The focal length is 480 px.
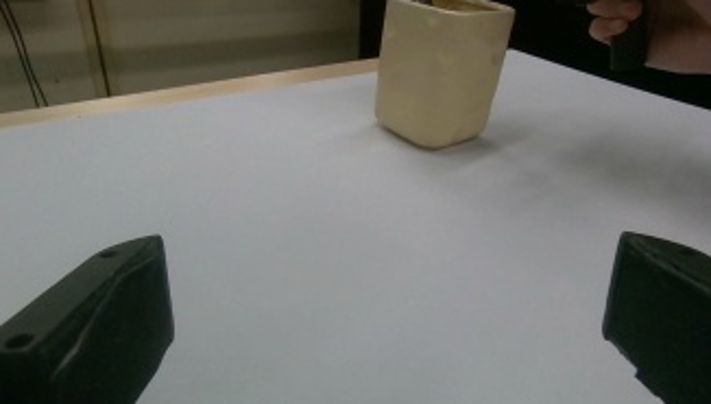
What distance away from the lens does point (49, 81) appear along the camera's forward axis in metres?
1.29

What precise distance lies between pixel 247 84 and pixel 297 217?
0.32 m

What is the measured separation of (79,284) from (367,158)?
0.32 m

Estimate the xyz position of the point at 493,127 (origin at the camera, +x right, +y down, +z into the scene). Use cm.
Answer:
(13.1, -7.0, 45.6)

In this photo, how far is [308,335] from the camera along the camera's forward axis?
218mm

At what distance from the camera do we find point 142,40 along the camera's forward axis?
1421 mm

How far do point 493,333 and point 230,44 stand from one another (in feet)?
5.18

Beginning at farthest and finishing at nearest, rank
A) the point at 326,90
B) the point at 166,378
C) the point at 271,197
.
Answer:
the point at 326,90 > the point at 271,197 > the point at 166,378

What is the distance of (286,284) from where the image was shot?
247mm

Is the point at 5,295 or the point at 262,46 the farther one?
the point at 262,46

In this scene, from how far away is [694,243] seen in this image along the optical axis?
317mm

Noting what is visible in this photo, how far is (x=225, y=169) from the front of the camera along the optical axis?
34.2cm

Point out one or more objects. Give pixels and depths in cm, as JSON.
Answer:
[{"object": "cup", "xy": [443, 64], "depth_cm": 35.7}]

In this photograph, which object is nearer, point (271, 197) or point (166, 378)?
point (166, 378)

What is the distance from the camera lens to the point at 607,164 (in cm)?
41.0

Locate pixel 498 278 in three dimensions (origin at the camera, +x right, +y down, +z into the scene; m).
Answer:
(0.080, 0.043, 0.267)

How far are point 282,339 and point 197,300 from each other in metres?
0.05

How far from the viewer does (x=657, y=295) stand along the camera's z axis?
0.08 metres
